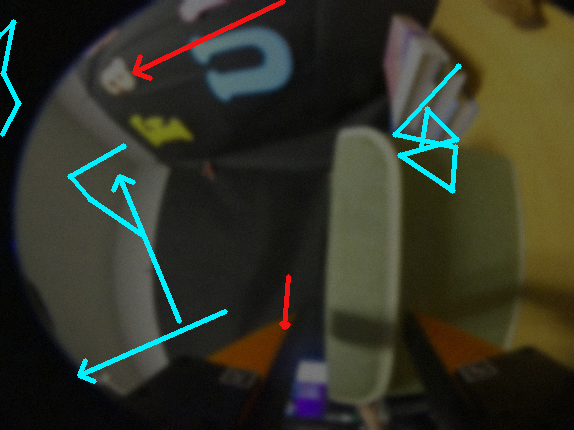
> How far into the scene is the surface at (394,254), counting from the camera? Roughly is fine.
12 cm.
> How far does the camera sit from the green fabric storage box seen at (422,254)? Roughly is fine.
14 cm.
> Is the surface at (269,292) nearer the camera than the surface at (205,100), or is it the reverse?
The surface at (205,100).
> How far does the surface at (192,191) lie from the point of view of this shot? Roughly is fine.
136 cm.
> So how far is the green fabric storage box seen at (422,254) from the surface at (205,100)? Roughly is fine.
90 cm.
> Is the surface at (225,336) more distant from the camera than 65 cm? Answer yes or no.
Yes.
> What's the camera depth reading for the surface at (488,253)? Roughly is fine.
13 cm.
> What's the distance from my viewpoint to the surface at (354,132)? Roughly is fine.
15 cm.
